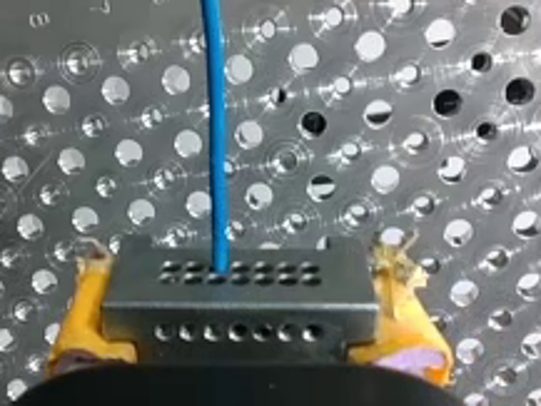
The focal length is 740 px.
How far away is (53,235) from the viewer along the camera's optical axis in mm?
253

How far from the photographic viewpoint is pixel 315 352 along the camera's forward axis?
119 mm

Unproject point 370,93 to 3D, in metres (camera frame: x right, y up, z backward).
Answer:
(0.030, 0.033, -0.230)

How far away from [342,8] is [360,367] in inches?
6.26

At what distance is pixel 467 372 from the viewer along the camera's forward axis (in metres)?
0.248

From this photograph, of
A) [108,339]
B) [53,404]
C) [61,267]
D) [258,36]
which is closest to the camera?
[53,404]

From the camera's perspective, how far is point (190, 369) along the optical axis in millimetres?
86

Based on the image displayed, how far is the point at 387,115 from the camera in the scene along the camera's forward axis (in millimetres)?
231

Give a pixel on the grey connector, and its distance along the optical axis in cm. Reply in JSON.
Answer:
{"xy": [238, 297], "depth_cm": 11.8}

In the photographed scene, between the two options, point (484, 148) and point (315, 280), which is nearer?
point (315, 280)

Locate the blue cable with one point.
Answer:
(213, 95)

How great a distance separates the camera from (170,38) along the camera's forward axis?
233 mm

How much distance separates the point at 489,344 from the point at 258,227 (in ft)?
0.277

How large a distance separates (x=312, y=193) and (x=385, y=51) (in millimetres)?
48

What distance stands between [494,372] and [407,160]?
3.02 inches

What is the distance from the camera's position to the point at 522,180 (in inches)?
9.10

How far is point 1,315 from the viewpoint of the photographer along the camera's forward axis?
0.862 ft

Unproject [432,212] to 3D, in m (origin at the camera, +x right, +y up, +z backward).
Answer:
(0.051, -0.003, -0.237)

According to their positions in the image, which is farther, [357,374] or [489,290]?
[489,290]
